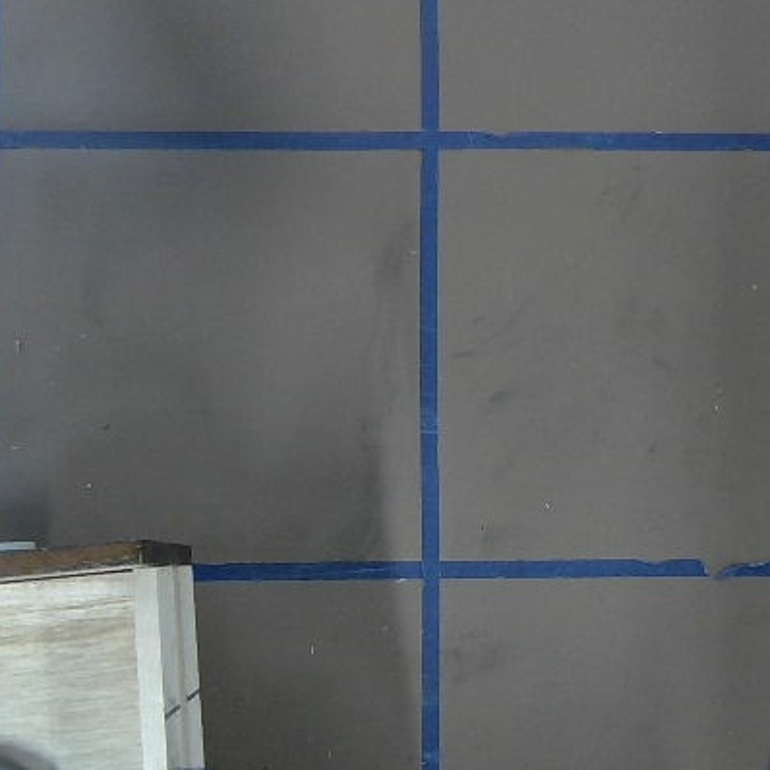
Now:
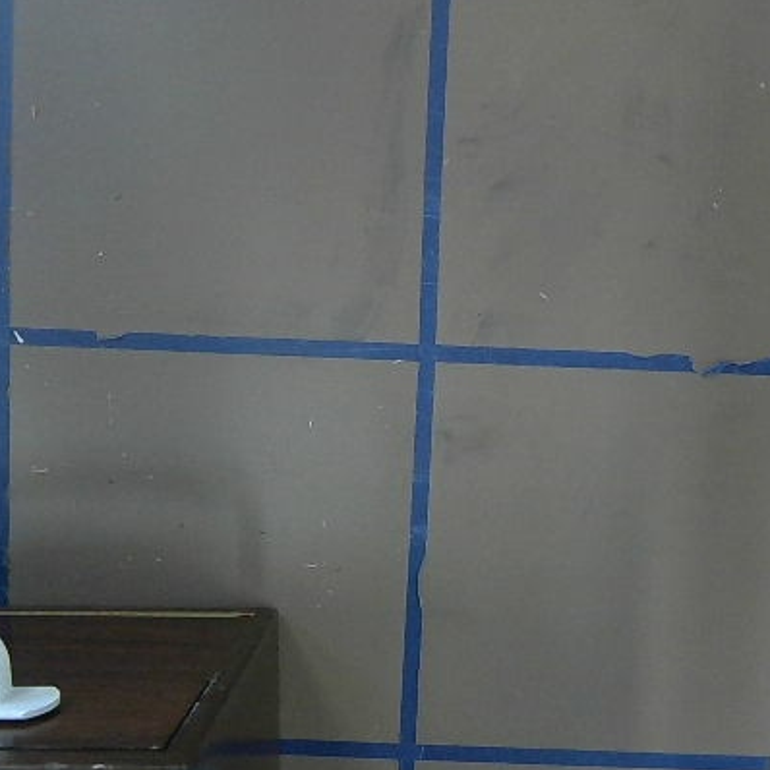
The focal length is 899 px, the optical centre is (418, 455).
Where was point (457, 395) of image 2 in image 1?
[464, 612]
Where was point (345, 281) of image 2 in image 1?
[343, 501]
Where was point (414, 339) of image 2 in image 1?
[417, 556]
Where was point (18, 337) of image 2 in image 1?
hidden
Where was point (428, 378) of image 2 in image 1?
[433, 596]
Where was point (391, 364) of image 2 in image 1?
[394, 584]
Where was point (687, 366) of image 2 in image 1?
[700, 570]
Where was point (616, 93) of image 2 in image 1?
[609, 302]
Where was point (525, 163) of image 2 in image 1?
[521, 374]
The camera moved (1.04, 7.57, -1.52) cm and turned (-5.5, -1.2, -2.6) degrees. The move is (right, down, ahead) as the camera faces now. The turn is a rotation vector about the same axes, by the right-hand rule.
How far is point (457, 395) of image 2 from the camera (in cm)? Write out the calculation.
Match in image 1: (464, 612)
Lens distortion: small
With the camera's turn undone = (464, 612) rotated by (5.5, 1.2, 2.6) degrees = (477, 527)
Disparity in y = 527 − 395 = 132 px
Pixels from centre = 527 − 455 = 72 px
Depth = (focal length × move down − pixels from centre × move ahead) ÷ disparity = (899 × 7.57 − 72 × (-1.52)) ÷ 132 = (6805.43 − (-109.44)) ÷ 132 = 6914.87 ÷ 132 = 52.4 cm
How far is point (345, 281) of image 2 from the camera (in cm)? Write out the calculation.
Match in image 1: (343, 501)
Lens distortion: small
With the camera's turn undone = (343, 501) rotated by (5.5, 1.2, 2.6) degrees = (362, 412)
Disparity in y = 412 − 281 = 131 px
Pixels from centre = 412 − 455 = -43 px
Depth = (focal length × move down − pixels from centre × move ahead) ÷ disparity = (899 × 7.57 − (-43) × (-1.52)) ÷ 131 = (6805.43 − 65.36) ÷ 131 = 6740.07 ÷ 131 = 51.5 cm
